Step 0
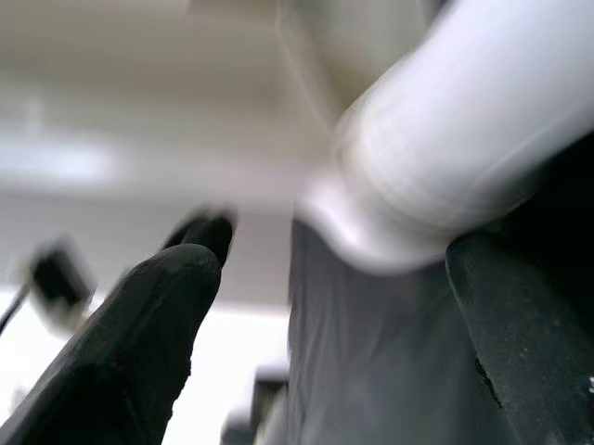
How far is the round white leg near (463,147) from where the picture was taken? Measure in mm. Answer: 76
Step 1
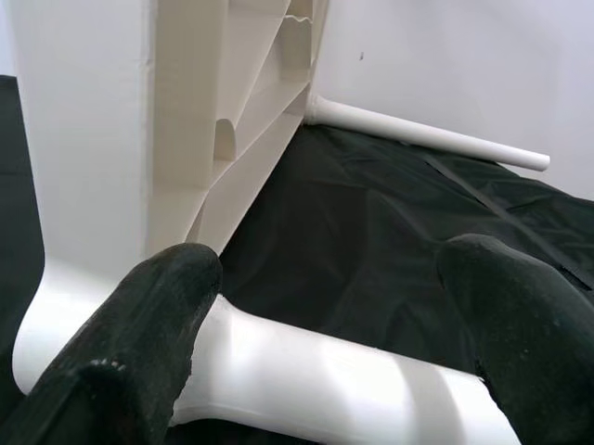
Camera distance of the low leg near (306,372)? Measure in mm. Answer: 125
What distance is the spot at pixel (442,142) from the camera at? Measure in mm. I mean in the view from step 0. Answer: 78
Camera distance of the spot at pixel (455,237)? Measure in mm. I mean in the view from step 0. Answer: 89
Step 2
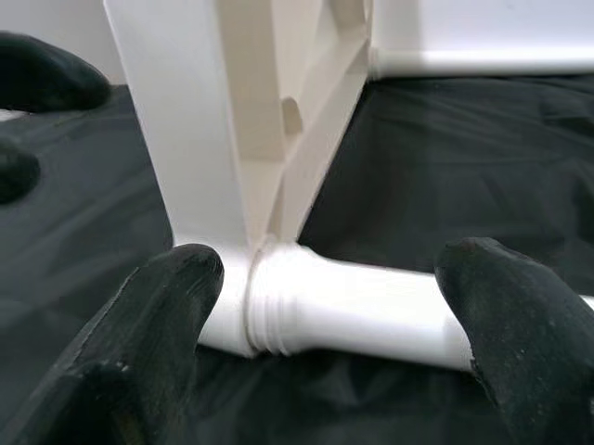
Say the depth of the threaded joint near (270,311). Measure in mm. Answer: 144
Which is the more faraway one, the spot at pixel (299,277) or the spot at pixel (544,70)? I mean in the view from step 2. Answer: spot at pixel (544,70)
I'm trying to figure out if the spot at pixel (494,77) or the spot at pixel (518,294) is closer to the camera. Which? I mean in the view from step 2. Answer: spot at pixel (518,294)
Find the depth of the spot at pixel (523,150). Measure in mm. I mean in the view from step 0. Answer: 71
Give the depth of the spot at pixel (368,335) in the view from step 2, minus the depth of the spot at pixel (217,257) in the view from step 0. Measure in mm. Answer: 32
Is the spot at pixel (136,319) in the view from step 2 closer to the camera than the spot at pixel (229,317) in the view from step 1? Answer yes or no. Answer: Yes.
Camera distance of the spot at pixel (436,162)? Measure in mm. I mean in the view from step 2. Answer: 279
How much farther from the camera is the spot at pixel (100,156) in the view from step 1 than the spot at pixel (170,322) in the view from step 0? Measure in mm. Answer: 31
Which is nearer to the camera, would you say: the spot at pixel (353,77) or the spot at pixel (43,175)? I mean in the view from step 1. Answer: spot at pixel (43,175)
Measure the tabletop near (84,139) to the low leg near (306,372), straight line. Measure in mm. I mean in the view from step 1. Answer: 97
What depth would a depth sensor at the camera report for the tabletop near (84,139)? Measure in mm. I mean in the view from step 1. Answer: 99
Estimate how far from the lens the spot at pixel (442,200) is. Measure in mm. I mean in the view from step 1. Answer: 320
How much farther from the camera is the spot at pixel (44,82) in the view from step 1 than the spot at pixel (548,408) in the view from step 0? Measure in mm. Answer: 33
